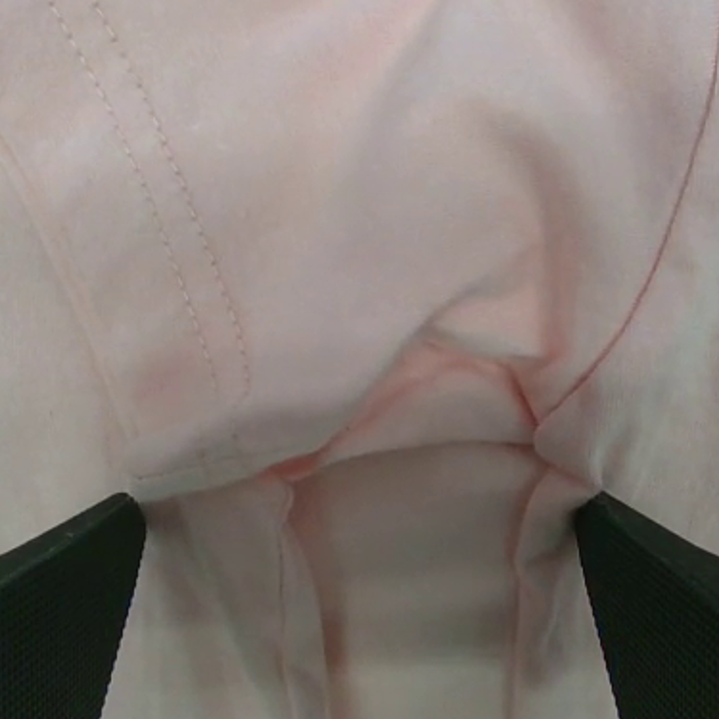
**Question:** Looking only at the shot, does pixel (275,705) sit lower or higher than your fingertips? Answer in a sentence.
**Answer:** Pixel (275,705) is lower in the shot.

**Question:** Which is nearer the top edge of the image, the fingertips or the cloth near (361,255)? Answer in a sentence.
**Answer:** The cloth near (361,255) is nearer the top of the image than the fingertips.

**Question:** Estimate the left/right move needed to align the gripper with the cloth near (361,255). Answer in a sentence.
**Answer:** Compared with the fingertips, the cloth sits off to the side by 0.2 centimeters right.

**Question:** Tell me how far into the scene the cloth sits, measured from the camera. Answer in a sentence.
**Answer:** The camera sees the cloth at a depth of 14.3 centimeters.

